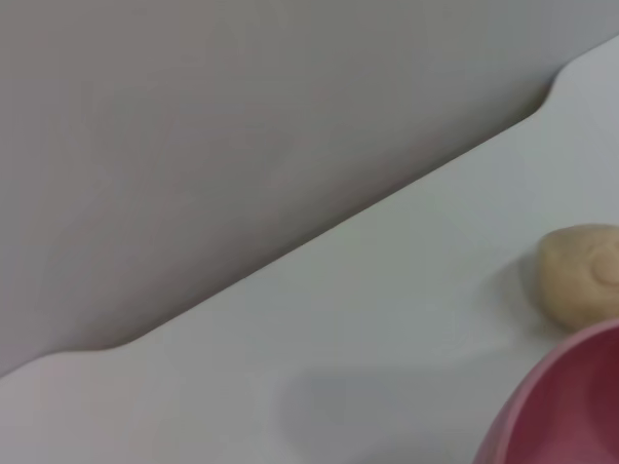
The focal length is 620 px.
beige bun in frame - YES
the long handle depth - not in the image
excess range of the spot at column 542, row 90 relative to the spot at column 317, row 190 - 6.3 centimetres
